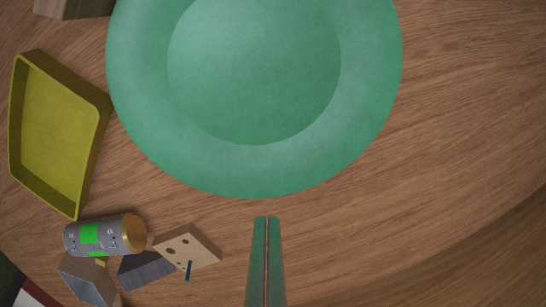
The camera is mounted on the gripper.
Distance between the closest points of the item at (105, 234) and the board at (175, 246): 12 millimetres
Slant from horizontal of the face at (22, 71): 90°
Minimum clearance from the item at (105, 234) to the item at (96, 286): 57 millimetres
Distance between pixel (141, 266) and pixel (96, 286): 127 millimetres
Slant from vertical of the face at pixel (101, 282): 0°
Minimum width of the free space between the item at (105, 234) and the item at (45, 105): 11 millimetres
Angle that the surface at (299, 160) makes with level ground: 14°
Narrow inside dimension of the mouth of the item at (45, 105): 124 millimetres
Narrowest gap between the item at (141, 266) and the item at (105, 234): 27 millimetres
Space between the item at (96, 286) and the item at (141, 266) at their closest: 68 millimetres
